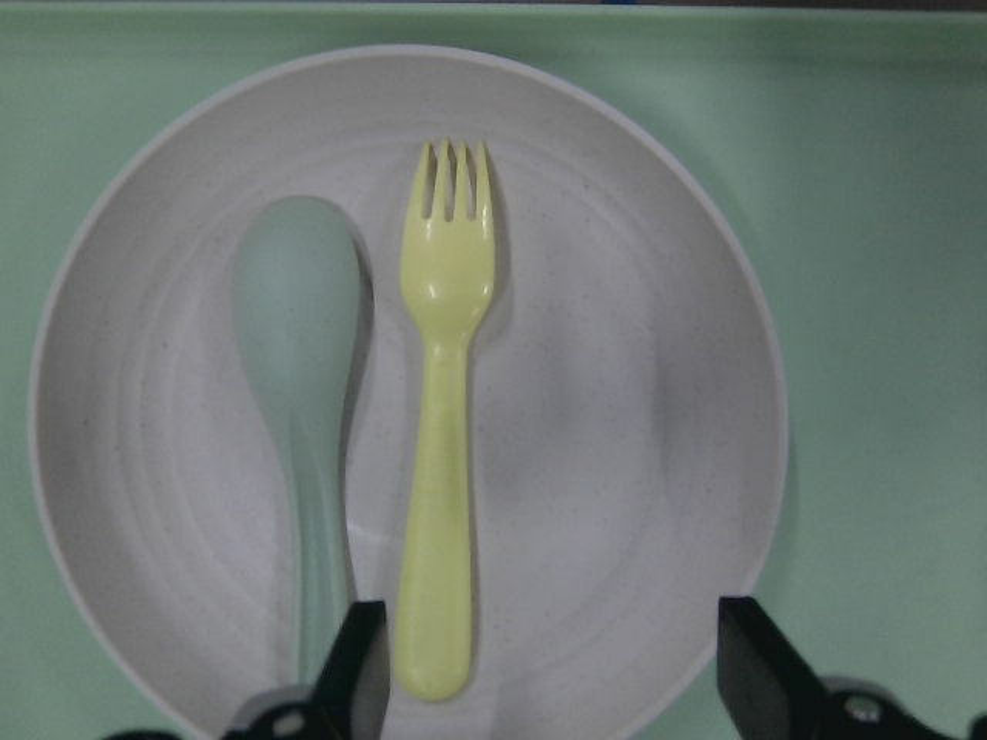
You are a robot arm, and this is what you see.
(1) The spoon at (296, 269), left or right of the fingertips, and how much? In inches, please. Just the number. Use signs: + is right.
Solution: -2.8
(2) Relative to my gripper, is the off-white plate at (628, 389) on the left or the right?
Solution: right
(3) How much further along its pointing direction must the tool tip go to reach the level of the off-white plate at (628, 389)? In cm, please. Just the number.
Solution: 5.8
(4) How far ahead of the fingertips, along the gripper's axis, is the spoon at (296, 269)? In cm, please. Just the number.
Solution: 5.4
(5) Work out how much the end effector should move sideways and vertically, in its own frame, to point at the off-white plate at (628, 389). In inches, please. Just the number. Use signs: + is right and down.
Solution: 1.0, -1.9
